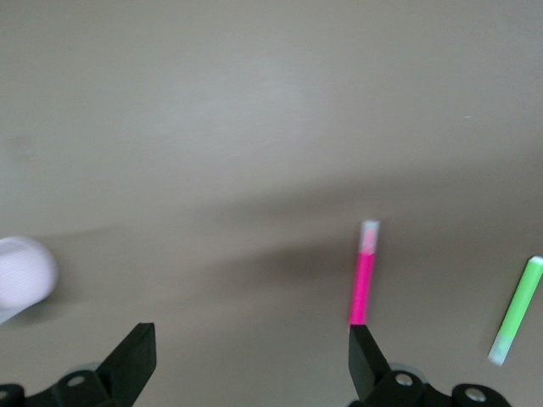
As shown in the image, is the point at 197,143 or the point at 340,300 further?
the point at 340,300

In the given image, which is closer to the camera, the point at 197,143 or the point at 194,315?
the point at 197,143

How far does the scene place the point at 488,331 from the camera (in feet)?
1.262

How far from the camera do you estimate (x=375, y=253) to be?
14.33 inches

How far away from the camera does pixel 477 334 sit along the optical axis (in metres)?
0.386

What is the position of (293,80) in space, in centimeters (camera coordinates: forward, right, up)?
(32.6, 2.0, 12.6)

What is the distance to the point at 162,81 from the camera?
12.85 inches

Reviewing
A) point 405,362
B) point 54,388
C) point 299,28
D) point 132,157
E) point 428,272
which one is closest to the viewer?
point 54,388

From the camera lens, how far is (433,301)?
37.7cm

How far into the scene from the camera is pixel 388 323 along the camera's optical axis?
0.382 metres

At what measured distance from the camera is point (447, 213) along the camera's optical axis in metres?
0.355

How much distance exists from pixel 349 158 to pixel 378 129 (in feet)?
0.136

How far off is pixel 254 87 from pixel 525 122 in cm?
27.9

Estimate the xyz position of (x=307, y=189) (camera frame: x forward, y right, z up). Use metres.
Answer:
(0.350, 0.035, 0.019)

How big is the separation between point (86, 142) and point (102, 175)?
37 millimetres

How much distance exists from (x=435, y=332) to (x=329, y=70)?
320 mm

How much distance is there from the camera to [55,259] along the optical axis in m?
0.367

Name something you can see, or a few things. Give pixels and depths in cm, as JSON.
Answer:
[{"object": "pink marker", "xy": [364, 274], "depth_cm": 36.1}, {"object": "green marker", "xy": [517, 309], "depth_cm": 37.5}, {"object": "pink cup", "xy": [25, 276], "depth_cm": 33.3}]
